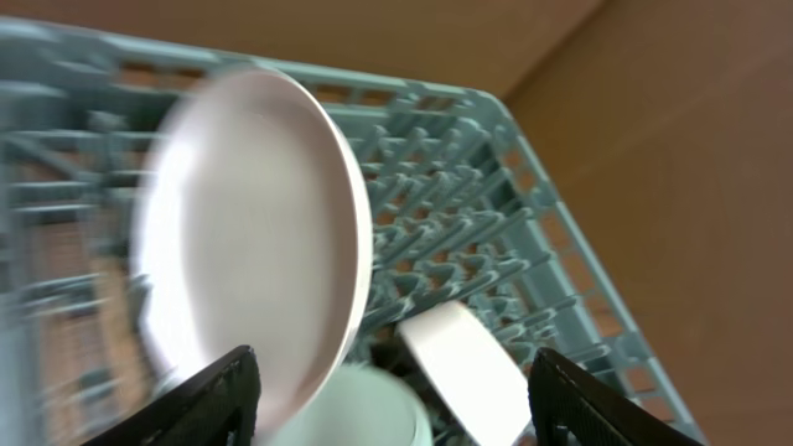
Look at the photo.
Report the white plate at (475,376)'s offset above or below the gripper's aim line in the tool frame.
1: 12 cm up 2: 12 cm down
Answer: 2
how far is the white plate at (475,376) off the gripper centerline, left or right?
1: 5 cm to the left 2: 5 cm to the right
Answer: 2
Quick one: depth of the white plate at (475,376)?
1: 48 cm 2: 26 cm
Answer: 2
